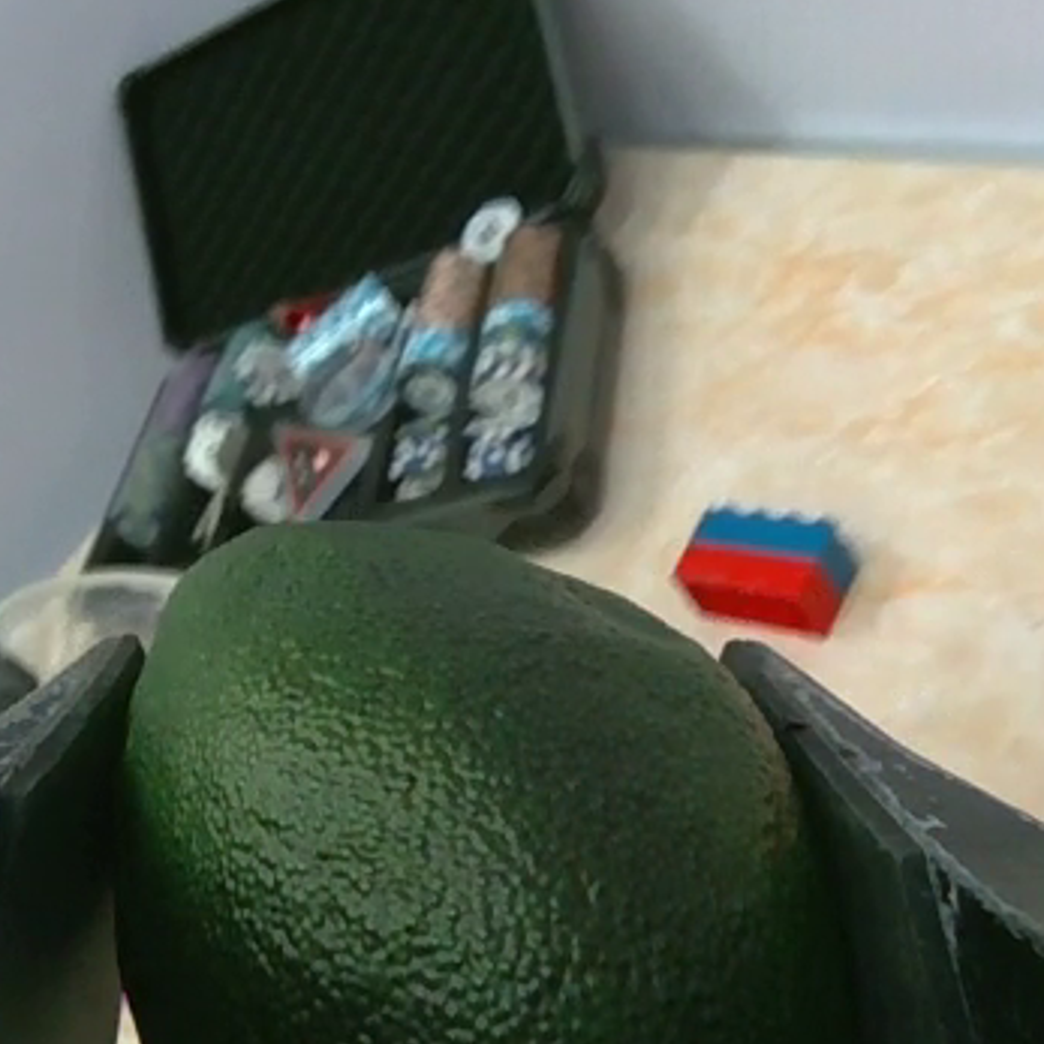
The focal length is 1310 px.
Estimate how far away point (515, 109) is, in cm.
77.6
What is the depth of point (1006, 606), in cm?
50.7
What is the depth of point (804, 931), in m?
0.10
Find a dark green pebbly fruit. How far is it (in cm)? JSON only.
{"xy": [488, 952], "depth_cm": 9.0}
